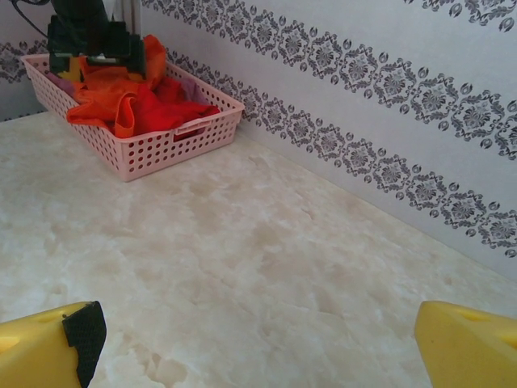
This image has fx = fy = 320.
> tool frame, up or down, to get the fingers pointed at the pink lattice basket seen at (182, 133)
down
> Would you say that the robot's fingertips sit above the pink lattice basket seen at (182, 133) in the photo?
no
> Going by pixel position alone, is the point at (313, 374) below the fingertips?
yes
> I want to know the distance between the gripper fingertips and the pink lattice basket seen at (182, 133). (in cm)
44.2
